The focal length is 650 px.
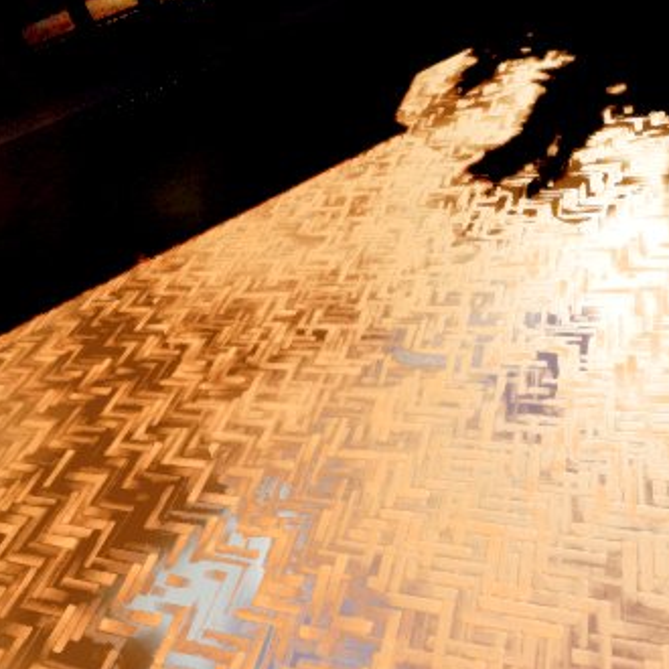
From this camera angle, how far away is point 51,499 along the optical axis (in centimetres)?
576

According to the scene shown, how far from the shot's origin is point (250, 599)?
14.9 ft

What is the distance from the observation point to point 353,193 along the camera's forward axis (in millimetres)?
7833

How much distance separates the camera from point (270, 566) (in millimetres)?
4663

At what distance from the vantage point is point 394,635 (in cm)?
409

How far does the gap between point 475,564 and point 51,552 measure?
10.4ft

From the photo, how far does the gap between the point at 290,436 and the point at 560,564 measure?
7.29 ft

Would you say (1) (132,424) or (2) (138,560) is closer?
(2) (138,560)

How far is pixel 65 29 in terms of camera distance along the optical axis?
46.6ft

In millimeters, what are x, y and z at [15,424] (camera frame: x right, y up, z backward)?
(-3006, -777, -6634)

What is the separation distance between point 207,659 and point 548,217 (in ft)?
15.3

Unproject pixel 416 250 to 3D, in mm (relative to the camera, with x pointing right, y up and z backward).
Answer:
(856, 899, -6613)

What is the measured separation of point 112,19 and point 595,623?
15.5 metres

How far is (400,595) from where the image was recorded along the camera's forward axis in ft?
13.9

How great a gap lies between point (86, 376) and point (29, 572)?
2041 mm

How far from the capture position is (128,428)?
6073 mm

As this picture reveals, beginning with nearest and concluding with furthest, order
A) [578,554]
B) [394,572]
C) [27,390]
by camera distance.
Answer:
[578,554] → [394,572] → [27,390]

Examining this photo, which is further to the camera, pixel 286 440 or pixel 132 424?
pixel 132 424

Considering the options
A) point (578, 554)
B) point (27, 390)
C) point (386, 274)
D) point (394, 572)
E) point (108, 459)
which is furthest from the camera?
point (27, 390)

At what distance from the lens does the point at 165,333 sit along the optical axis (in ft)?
22.8

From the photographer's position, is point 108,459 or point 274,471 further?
point 108,459

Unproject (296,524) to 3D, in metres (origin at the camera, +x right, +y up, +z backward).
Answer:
(-0.24, -1.25, -4.82)

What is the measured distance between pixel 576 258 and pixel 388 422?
2323 millimetres
